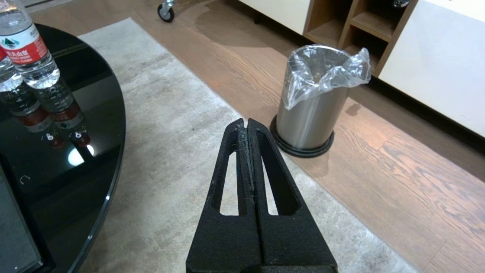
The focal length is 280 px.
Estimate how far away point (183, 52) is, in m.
1.39
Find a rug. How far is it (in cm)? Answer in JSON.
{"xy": [179, 115], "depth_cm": 110.3}
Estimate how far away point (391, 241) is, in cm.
80.1
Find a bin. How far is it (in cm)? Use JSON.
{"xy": [326, 79], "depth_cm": 69.1}
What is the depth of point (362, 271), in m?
0.75
